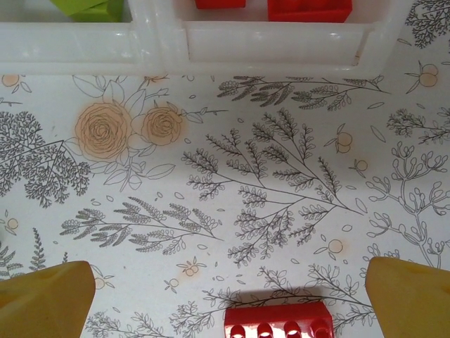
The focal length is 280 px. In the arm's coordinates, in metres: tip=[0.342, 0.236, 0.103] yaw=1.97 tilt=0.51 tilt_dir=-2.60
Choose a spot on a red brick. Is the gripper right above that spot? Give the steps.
Red brick: at (278, 322)
Where the gripper would land: (239, 232)
Error right in the image ≈ 0.022 m
Error up in the image ≈ -0.051 m
Image right, in the arm's axes = (cos(yaw), sin(yaw)) = (cos(1.97), sin(1.97)) = (-0.389, 0.921)
Image up, in the arm's axes = (-sin(yaw), cos(yaw)) = (-0.921, -0.389)
Move = error right × image right + error up × image up = 0.022 × (-0.389, 0.921) + (-0.051) × (-0.921, -0.389) = (0.038, 0.040) m
Target = tip + move = (0.342, 0.236) + (0.038, 0.040) = (0.380, 0.276) m
Length of the move = √(0.038² + 0.040²) = 0.055 m
Lined up (within 0.02 m)? 0.055 ≥ 0.02, so no
